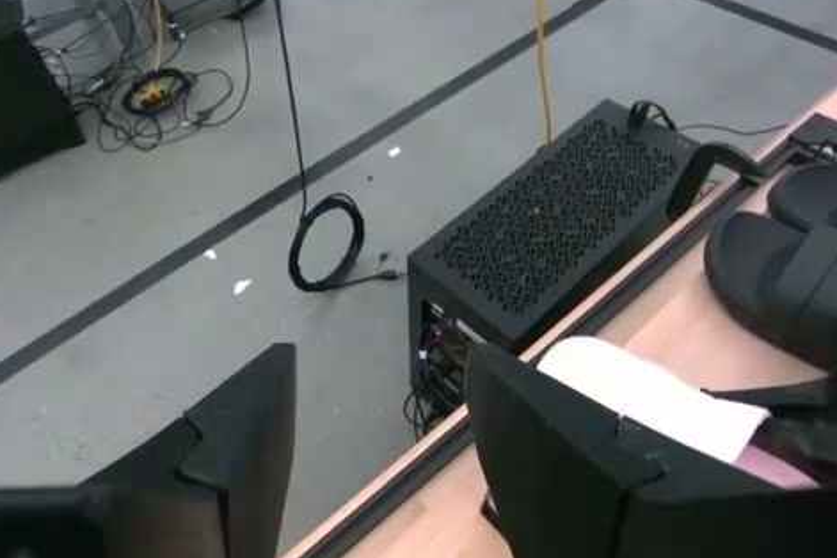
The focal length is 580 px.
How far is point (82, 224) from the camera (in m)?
1.987
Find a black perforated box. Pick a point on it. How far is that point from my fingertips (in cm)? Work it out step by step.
Where the fingertips would meet: pixel (388, 374), depth ≈ 11.0 cm
Black perforated box: pixel (562, 215), depth ≈ 102.5 cm
Ahead = object depth - fingertip depth = 102.5 - 11.0 = 91.5 cm
Right of the fingertips ≈ 39.7 cm
Down from the fingertips ≈ -12.2 cm
Straight-line distance = √(ahead² + right² + down²) = √(91.5² + 39.7² + (-12.2)²) = 100.5 cm
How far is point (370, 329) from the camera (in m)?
1.611
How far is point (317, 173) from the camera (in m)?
2.003
